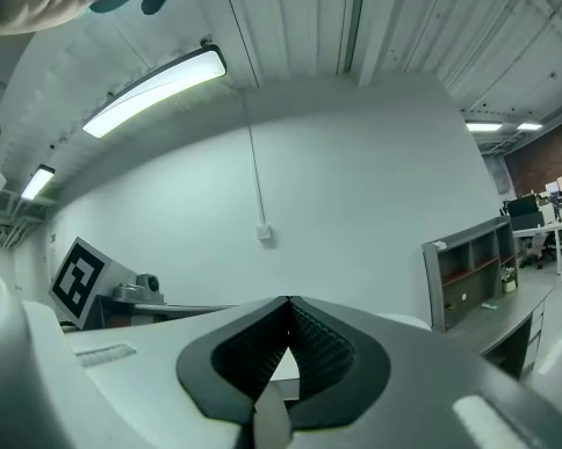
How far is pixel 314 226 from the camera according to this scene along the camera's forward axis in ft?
3.519

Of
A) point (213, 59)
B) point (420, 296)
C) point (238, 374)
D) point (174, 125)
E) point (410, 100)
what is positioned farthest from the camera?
point (174, 125)

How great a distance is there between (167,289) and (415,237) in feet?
5.880

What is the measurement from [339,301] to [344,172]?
0.821 m

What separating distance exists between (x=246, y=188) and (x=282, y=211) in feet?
0.973

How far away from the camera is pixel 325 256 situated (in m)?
1.045

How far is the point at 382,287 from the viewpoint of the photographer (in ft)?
3.181

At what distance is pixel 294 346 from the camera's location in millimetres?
99

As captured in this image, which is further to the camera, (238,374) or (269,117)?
(269,117)

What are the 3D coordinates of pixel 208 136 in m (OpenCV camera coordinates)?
(-0.589, -0.698, 1.265)

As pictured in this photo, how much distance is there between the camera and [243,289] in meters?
1.105

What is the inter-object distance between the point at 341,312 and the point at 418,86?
1.971 meters

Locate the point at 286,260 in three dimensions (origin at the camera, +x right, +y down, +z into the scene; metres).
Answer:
(0.031, 0.223, 1.080)

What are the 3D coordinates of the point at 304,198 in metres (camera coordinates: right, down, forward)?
(0.150, -0.162, 1.097)

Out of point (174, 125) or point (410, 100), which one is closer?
point (410, 100)

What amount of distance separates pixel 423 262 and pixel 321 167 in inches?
36.63

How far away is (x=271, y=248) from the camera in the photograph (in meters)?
1.102

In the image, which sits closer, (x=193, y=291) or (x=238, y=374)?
(x=238, y=374)

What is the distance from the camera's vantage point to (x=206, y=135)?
1.270 meters

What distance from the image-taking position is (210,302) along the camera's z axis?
1132 millimetres

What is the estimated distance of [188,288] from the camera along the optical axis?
1.167 m

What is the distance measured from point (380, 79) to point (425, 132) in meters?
0.613

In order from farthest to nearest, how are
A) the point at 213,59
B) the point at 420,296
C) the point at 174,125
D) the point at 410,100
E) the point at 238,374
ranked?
the point at 174,125 → the point at 410,100 → the point at 420,296 → the point at 213,59 → the point at 238,374
